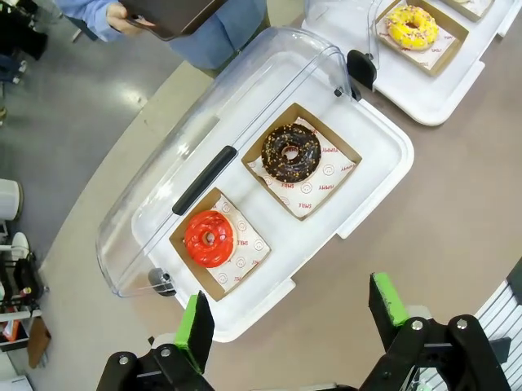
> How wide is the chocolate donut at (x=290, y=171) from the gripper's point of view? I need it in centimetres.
About 9.0 cm
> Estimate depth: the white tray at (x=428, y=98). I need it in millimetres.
About 400 mm
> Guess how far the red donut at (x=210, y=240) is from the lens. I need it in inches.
About 18.7 in
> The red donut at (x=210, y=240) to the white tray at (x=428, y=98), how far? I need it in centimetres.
About 42.5 cm
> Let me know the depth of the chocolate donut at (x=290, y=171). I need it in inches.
About 17.4 in
